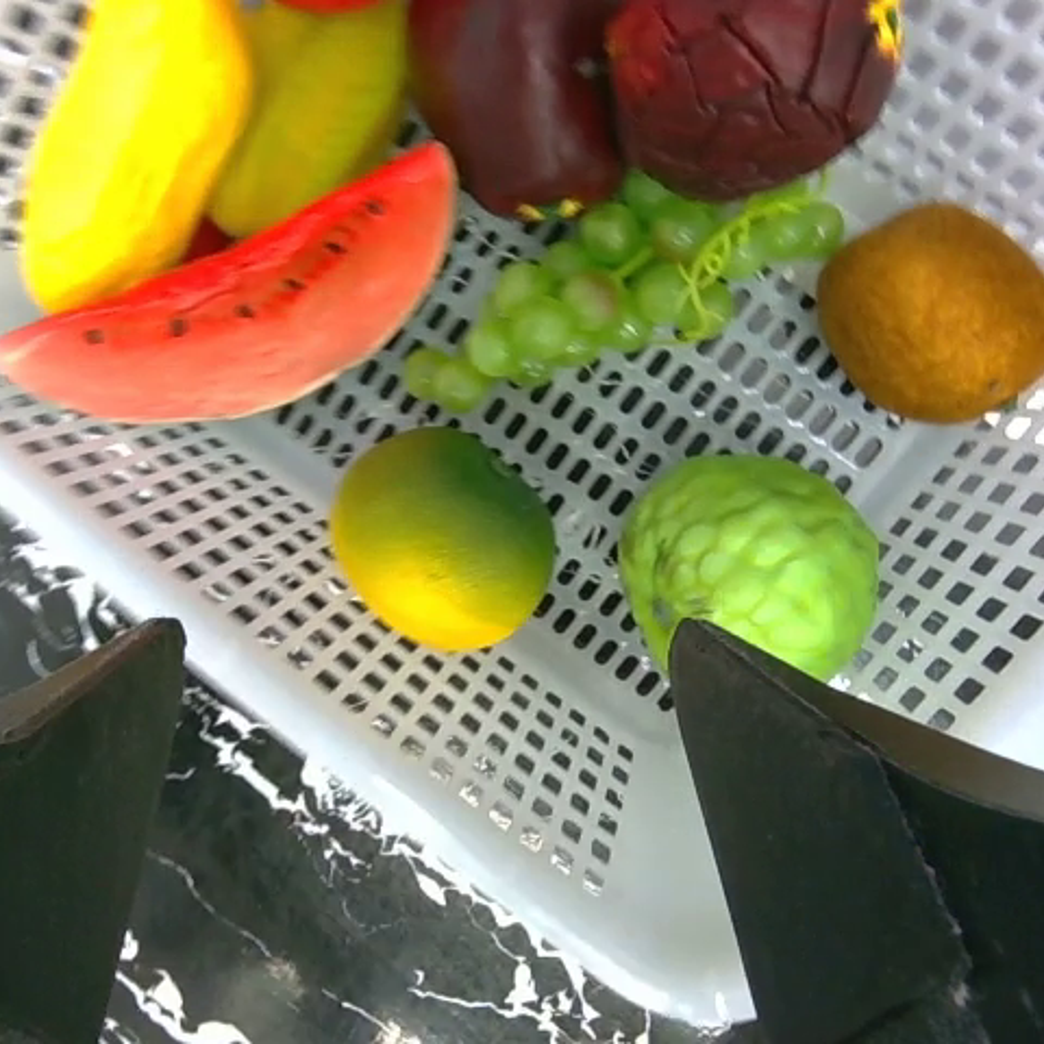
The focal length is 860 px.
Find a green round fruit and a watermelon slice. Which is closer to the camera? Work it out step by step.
Green round fruit: pixel (747, 544), depth ≈ 22.9 cm
Watermelon slice: pixel (255, 325), depth ≈ 27.6 cm
Compare the depths: 22.9 < 27.6
Answer: green round fruit
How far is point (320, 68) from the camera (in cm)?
26.7
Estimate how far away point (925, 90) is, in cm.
23.1
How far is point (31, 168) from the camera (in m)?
0.257
